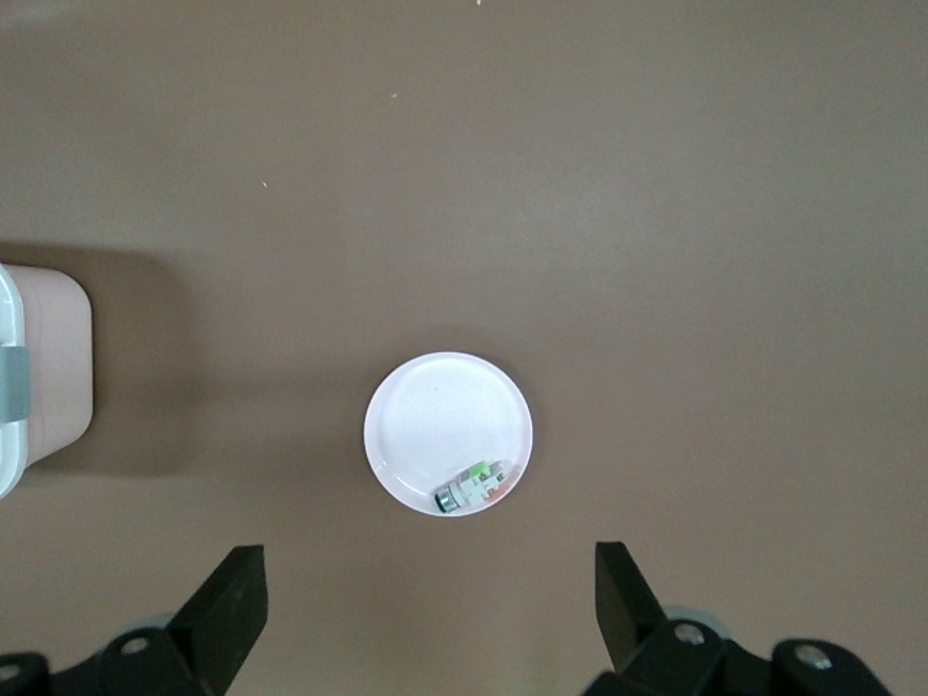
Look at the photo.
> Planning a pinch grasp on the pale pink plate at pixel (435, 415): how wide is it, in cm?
roughly 18.5 cm
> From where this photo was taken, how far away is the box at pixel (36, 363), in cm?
roughly 51.2 cm
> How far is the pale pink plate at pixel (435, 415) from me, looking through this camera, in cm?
roughly 62.7 cm
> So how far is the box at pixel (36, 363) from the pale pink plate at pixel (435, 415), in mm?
roughly 384 mm
